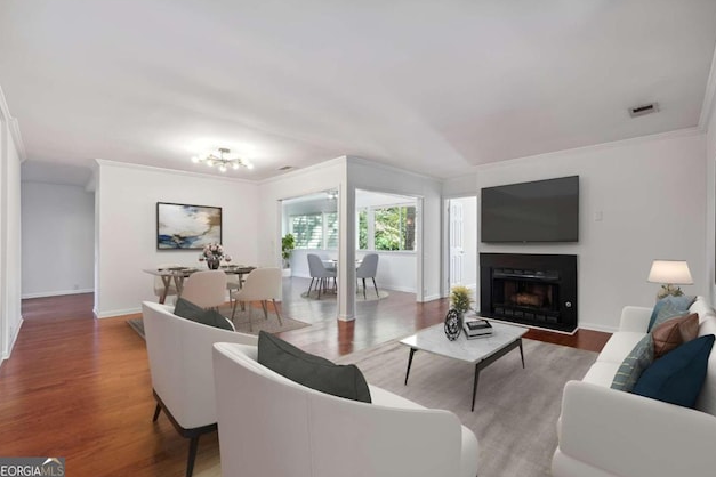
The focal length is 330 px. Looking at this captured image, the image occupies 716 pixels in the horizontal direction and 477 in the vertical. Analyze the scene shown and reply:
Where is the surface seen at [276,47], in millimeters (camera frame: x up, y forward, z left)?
(1218, 2128, 516)

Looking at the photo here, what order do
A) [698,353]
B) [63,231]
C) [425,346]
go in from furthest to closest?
[63,231] > [425,346] > [698,353]

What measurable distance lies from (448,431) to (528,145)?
167 inches

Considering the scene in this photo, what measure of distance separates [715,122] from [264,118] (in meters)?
4.08

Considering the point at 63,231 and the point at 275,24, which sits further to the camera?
the point at 63,231

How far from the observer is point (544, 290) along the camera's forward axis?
4.84 m

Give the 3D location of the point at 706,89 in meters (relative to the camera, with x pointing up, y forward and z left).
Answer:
(1.23, 2.77, -2.88)

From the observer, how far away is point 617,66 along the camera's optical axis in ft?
7.89

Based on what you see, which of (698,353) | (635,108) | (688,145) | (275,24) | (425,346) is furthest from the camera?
(688,145)

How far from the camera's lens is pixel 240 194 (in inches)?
268

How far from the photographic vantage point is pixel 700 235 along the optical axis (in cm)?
373

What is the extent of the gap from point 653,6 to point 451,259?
5.54 m

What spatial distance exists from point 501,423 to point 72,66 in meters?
3.83

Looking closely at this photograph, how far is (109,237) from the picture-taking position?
5.22 metres

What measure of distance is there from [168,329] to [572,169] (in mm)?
5049

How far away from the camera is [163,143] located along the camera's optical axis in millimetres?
4248

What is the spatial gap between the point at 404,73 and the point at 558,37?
0.98 m

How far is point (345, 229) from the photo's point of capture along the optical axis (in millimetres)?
4917

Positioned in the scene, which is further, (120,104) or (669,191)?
(669,191)

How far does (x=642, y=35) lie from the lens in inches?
80.9

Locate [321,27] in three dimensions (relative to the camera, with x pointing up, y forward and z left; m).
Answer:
(1.22, 1.93, 0.21)

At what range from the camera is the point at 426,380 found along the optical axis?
2798 mm
